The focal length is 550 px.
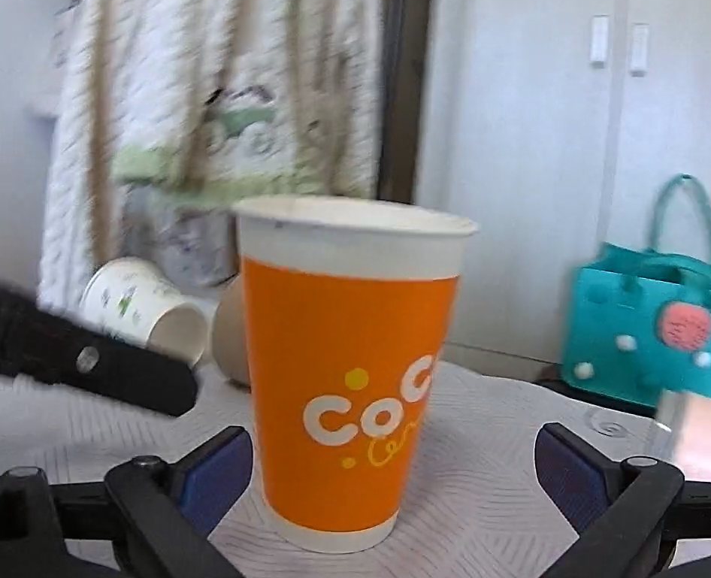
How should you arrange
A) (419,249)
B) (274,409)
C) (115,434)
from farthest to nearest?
(115,434) > (274,409) > (419,249)

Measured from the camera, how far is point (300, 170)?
0.84 m

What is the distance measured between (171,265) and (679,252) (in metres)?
1.21

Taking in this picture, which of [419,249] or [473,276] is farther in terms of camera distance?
[473,276]

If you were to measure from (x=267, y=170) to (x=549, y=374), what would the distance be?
1.851ft

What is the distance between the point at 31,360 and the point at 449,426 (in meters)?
0.26

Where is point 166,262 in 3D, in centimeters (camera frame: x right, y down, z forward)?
(-51.9, -7.4, 147.8)

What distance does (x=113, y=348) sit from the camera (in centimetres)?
13.4

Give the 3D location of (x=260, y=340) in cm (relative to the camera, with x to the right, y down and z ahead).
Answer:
(-3.4, 1.8, 19.5)

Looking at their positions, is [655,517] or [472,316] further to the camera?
[472,316]

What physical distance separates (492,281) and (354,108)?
0.40m

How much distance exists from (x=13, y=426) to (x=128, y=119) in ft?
1.91

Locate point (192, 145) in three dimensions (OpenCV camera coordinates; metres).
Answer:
(-0.235, -0.206, 0.762)

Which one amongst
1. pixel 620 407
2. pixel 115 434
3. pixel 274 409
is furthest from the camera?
pixel 620 407

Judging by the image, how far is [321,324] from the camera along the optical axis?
0.18 metres

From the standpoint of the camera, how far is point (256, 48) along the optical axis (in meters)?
0.77

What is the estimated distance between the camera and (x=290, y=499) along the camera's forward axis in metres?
0.21

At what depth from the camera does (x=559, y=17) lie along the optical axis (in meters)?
0.86

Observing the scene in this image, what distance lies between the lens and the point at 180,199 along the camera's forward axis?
0.81 metres

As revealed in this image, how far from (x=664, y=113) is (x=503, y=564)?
2.862ft

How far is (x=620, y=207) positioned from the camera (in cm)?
87.7

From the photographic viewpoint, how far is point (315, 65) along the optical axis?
0.89m
